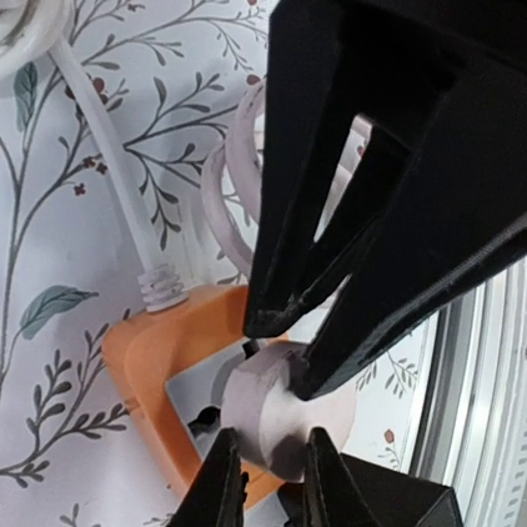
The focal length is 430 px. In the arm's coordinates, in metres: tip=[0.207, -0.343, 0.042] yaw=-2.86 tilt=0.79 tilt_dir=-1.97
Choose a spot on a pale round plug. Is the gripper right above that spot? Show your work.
Pale round plug: pixel (281, 412)
Where the gripper would land: (276, 440)
Offset right in the image ≈ -0.002 m
Offset up in the image ≈ 0.009 m
Image right, in the arm's axes = (cos(yaw), sin(yaw)) = (cos(-2.86), sin(-2.86)) = (-0.961, -0.278)
Image up, in the arm's axes = (-sin(yaw), cos(yaw)) = (0.278, -0.961)
Move = offset right × image right + offset up × image up = -0.002 × (-0.961, -0.278) + 0.009 × (0.278, -0.961) = (0.004, -0.008) m
Goal = tip + move = (0.207, -0.343) + (0.004, -0.008) = (0.211, -0.351) m
Length of the move = √(0.004² + (-0.008)²) = 0.009 m
Lined up (within 0.02 m)? 0.009 < 0.02, so yes
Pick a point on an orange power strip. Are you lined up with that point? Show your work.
Orange power strip: pixel (145, 367)
Where the gripper would land: (276, 440)
Offset right in the image ≈ -0.025 m
Offset up in the image ≈ 0.017 m
Image right, in the arm's axes = (cos(yaw), sin(yaw)) = (cos(-2.86), sin(-2.86)) = (-0.961, -0.278)
Image up, in the arm's axes = (-sin(yaw), cos(yaw)) = (0.278, -0.961)
Move = offset right × image right + offset up × image up = -0.025 × (-0.961, -0.278) + 0.017 × (0.278, -0.961) = (0.029, -0.009) m
Goal = tip + move = (0.207, -0.343) + (0.029, -0.009) = (0.236, -0.352) m
Length of the move = √(0.029² + (-0.009)²) = 0.030 m
Lined up (within 0.02 m)? 0.030 ≥ 0.02, so no
